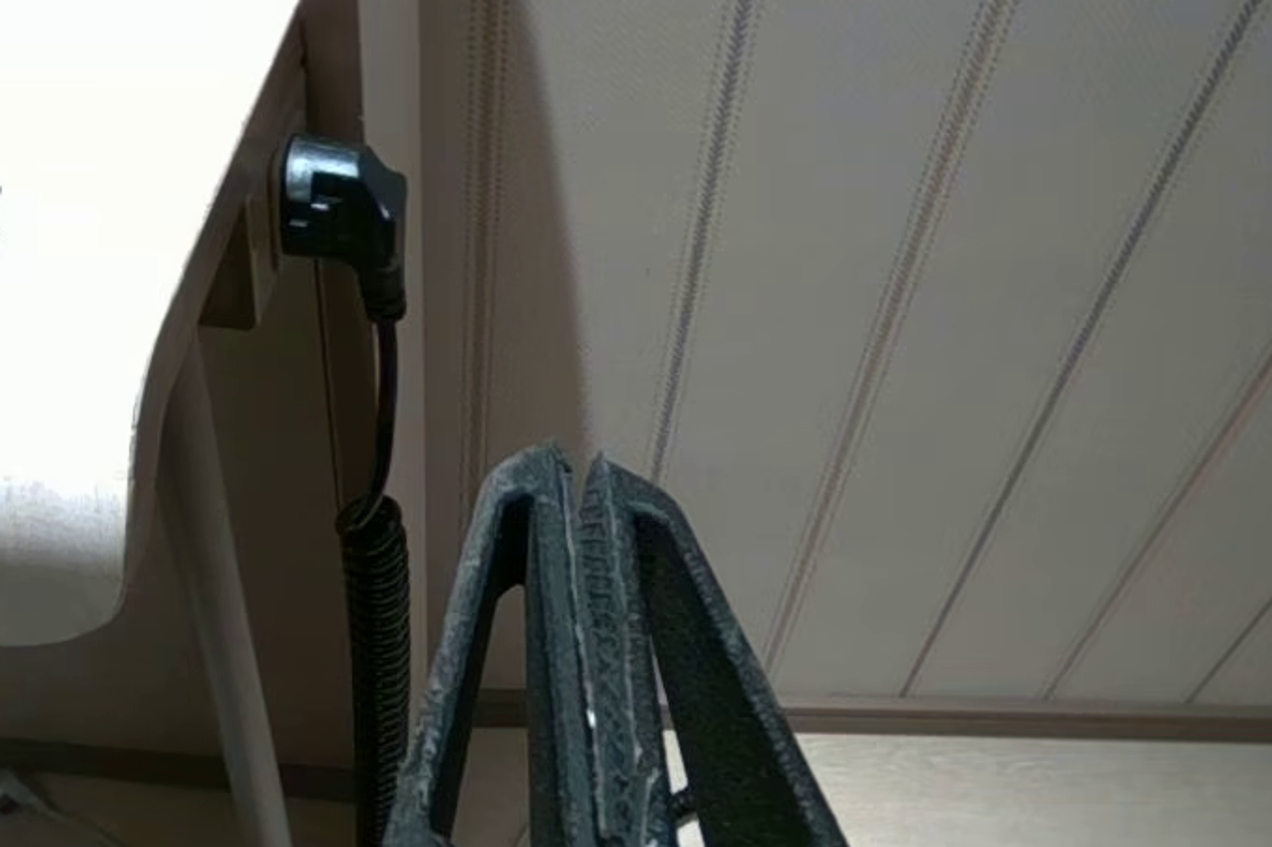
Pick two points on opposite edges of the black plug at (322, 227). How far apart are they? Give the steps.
Real span ≈ 3.3 cm
Edge pixels: (281, 227), (400, 229)
Apparent span = √((400 − 281)² + (229 − 227)²) = 119 px
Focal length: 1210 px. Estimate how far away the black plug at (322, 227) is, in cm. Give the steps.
Distance = focal length × real span / apparent span = 1210 × 3.3 / 119 = 33.6 cm
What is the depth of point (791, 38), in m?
0.521
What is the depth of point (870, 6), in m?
0.516
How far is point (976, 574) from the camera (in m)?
0.806
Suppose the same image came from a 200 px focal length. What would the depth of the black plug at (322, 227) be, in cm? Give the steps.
Distance = focal length × real span / apparent span = 200 × 3.3 / 119 = 5.5 cm
